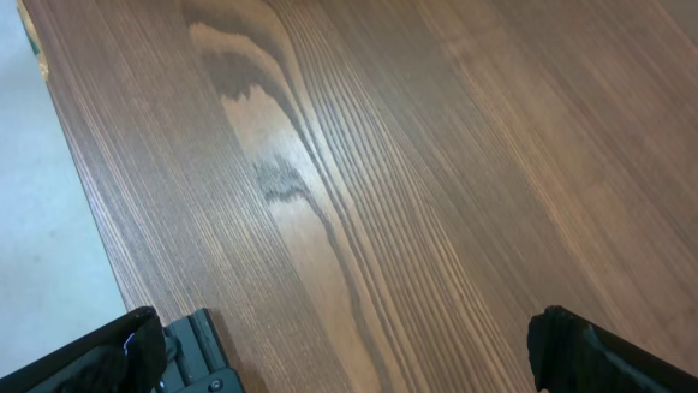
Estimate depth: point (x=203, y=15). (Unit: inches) Roughly 17.2 in.
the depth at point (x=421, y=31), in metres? Point (x=421, y=31) sits about 0.480 m away.
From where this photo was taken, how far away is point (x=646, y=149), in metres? Somewhere near 0.480 m.
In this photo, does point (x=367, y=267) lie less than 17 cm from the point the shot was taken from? No
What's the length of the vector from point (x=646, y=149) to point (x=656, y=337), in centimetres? Estimated: 22.7 cm.
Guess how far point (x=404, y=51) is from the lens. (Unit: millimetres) That's 466 mm.
